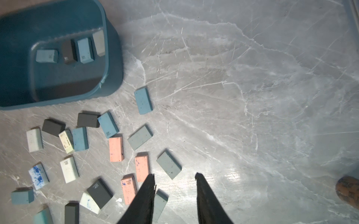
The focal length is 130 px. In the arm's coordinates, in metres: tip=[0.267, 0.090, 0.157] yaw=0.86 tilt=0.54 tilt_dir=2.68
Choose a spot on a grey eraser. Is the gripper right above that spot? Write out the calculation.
Grey eraser: at (168, 164)
Going straight down, the gripper lands at: (187, 142)
Gap right in the image ≈ -0.034 m
Gap up in the image ≈ -0.037 m
Image right, in the arm's axes = (cos(yaw), sin(yaw)) = (cos(0.86), sin(0.86)) = (0.652, 0.758)
Image up, in the arm's axes = (-sin(yaw), cos(yaw)) = (-0.758, 0.652)
Move = gap right · image right + gap up · image up = -0.034 · (0.652, 0.758) + (-0.037) · (-0.758, 0.652) = (0.006, -0.050) m
Goal = tip + move = (0.267, 0.090) + (0.006, -0.050) = (0.273, 0.040) m
Distance to move = √(0.006² + (-0.050)²) = 0.050 m
Lined up (within 0.02 m)? 0.050 ≥ 0.02, so no
